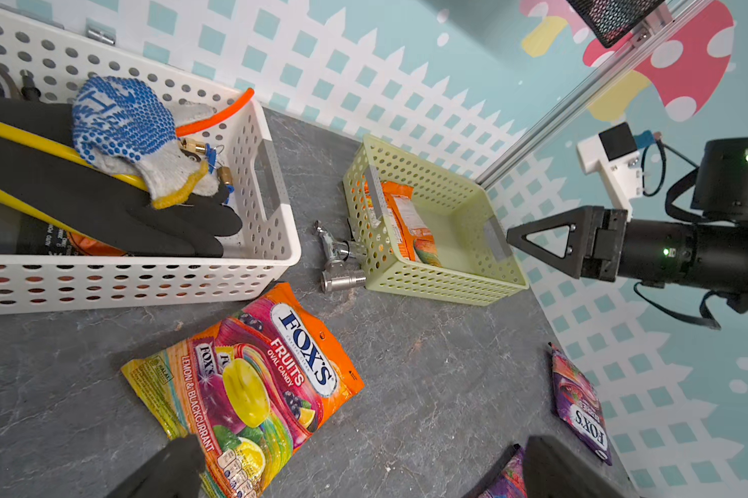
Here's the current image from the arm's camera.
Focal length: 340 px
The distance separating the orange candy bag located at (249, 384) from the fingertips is 212 mm.
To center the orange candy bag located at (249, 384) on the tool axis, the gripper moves 90 mm left and 122 mm down.
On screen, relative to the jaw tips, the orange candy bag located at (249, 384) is higher.
